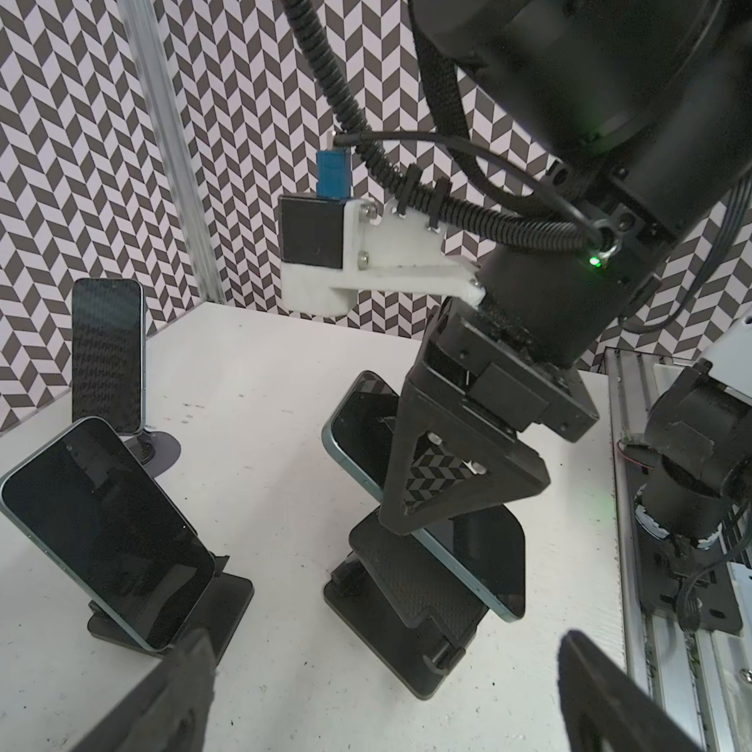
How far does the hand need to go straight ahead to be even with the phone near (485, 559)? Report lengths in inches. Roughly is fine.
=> 4 in
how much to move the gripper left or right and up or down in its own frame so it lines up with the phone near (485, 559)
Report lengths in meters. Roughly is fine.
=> Right: 0.06 m / down: 0.09 m
